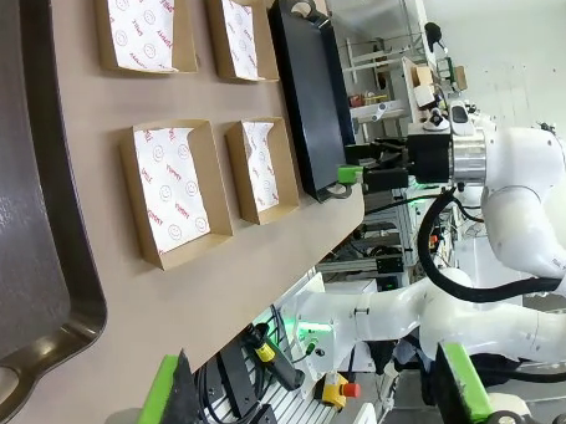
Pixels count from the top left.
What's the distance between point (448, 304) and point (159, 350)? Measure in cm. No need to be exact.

~63 cm

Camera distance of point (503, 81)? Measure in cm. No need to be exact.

~413 cm

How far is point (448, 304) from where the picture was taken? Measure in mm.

~860 mm

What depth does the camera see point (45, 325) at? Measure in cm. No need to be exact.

~32 cm

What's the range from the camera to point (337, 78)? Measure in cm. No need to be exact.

~98 cm

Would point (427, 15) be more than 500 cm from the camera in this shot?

no

